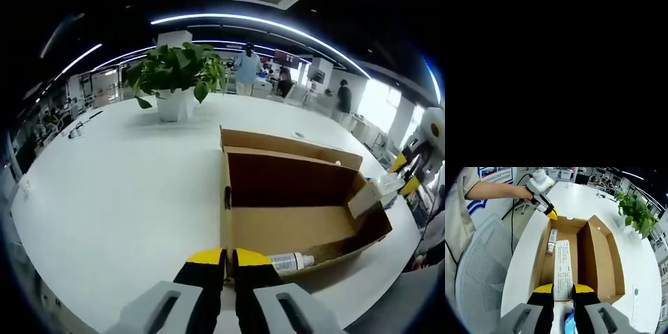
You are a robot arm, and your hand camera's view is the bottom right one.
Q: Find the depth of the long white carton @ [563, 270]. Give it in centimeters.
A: 12.3 centimeters
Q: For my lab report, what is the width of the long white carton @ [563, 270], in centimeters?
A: 2.6 centimeters
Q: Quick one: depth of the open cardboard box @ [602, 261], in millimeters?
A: 248 millimeters
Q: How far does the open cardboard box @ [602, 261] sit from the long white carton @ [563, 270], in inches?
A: 7.0 inches
